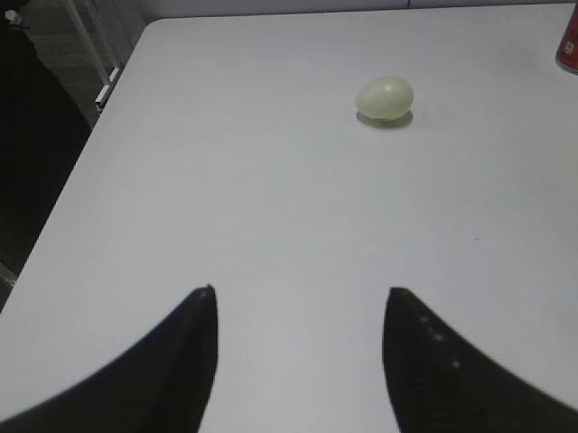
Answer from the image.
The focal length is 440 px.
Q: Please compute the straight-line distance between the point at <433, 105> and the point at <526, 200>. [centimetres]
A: 14.6 centimeters
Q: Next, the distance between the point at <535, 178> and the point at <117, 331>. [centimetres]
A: 37.9 centimeters
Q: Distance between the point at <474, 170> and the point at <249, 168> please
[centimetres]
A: 21.3 centimeters
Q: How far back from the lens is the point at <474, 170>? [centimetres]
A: 41.4 centimeters
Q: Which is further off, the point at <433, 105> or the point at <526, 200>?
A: The point at <433, 105>
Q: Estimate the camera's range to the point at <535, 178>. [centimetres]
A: 40.2 centimeters
